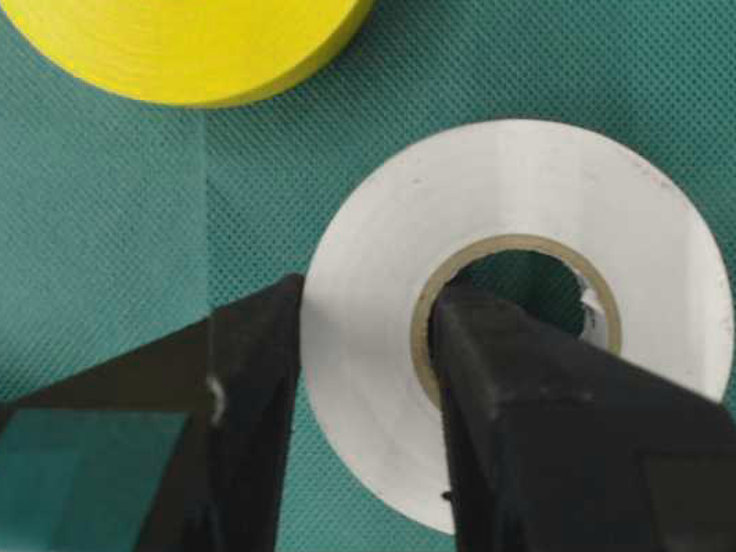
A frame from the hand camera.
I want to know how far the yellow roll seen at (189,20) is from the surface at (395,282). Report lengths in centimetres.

I'd say 5.8cm.

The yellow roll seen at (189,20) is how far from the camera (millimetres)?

It's 155mm away.

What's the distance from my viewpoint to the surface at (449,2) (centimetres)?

About 17.0cm from the camera.

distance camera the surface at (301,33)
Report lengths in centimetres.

I'd say 15.4cm.

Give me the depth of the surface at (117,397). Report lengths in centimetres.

9.3cm from the camera.

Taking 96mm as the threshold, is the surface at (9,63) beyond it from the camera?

yep

